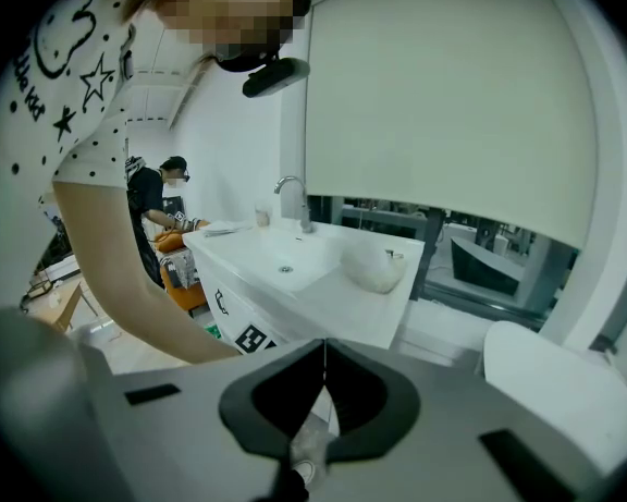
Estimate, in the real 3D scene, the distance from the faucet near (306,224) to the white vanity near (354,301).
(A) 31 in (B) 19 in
B

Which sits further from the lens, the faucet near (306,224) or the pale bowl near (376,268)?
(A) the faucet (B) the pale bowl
A

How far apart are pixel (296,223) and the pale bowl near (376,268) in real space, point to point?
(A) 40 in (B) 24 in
B

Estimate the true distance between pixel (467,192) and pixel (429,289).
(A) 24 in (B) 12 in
A

